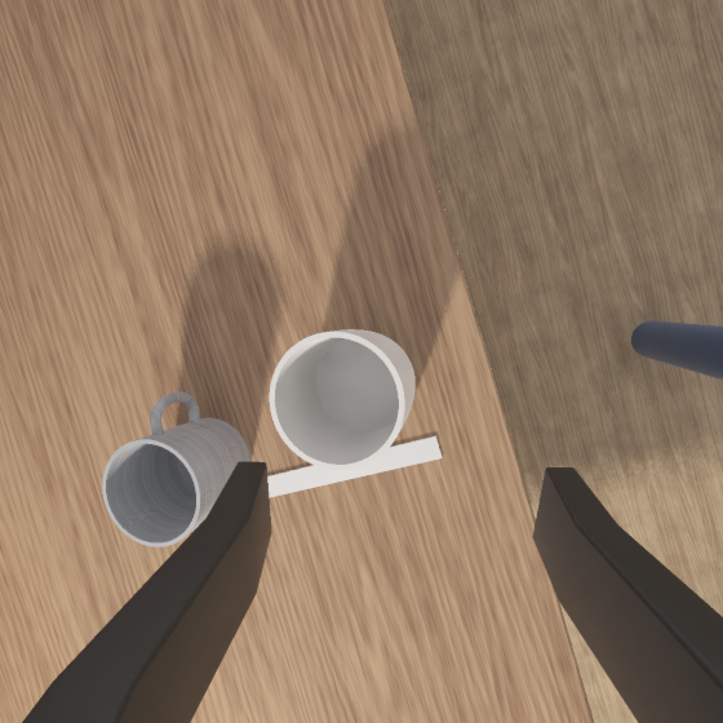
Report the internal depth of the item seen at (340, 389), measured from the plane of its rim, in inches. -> 3.8
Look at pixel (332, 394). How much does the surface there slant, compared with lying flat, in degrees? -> 0
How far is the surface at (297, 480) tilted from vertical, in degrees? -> 90
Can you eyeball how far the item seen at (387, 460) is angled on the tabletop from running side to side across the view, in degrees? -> 17
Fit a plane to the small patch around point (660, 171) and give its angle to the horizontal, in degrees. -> 0
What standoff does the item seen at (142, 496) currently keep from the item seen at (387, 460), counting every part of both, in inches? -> 0.5
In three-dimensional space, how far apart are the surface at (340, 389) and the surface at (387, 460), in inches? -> 3.3
